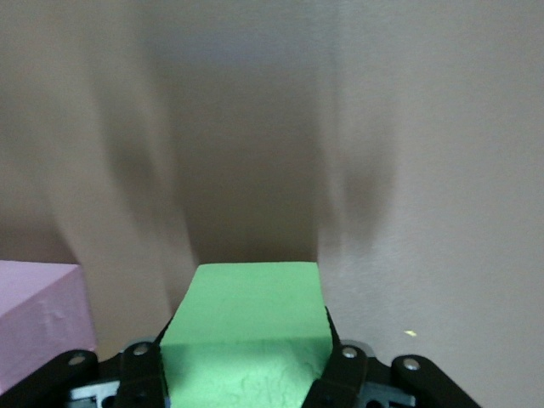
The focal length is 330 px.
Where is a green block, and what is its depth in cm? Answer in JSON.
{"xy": [246, 343], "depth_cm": 10.9}
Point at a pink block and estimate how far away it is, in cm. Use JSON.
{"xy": [46, 322], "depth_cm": 17.2}
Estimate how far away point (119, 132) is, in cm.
17.0
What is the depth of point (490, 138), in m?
0.150
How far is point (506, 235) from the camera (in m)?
0.161
